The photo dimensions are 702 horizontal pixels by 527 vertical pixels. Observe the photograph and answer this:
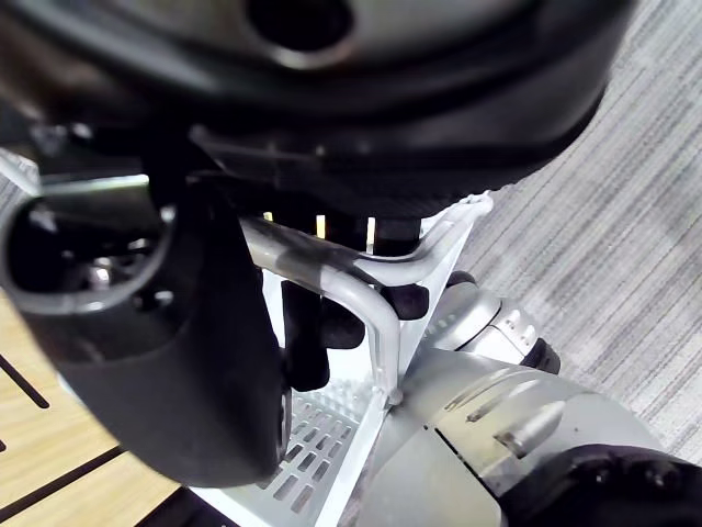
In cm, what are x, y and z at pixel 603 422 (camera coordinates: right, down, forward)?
(8.9, 5.5, 11.8)

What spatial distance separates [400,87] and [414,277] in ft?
0.194

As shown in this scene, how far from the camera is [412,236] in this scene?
3.94 inches

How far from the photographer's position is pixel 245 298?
0.062 meters

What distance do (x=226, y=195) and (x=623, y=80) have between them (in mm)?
779

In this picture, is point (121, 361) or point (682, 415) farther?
point (682, 415)

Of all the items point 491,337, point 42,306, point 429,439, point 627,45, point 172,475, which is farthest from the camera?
point 627,45

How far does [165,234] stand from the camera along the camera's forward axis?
0.047 m

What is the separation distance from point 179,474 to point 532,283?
0.653m

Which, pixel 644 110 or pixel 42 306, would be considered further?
pixel 644 110

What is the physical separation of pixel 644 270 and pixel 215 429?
0.746 m

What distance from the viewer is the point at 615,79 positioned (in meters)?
0.574

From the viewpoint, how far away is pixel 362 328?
0.112m

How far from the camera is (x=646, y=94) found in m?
0.568

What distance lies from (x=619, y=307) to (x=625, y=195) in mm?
199

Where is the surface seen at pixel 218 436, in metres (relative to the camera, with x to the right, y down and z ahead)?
(-0.027, 0.033, 0.066)

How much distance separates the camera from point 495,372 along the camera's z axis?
16.8 centimetres

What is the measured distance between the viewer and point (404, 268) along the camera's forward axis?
0.093 metres

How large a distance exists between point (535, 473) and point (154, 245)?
0.123m

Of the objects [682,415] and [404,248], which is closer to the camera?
[404,248]

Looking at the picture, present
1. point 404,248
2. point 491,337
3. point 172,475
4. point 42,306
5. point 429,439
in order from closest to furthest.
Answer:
point 42,306 < point 172,475 < point 404,248 < point 429,439 < point 491,337

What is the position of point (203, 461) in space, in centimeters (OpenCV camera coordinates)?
(-3.2, 4.0, 6.9)

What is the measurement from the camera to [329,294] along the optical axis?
3.50 inches
